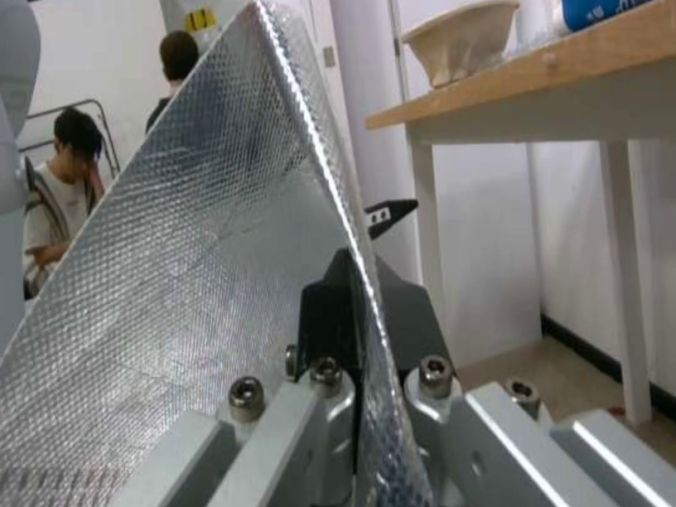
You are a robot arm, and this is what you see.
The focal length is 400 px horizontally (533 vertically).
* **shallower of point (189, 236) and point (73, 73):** Point (189, 236)
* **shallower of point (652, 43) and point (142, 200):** Point (142, 200)
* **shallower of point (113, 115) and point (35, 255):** Point (35, 255)
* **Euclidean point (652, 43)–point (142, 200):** 22.7 centimeters
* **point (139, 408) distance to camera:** 15.9 centimeters
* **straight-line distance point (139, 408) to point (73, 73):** 363.0 centimeters
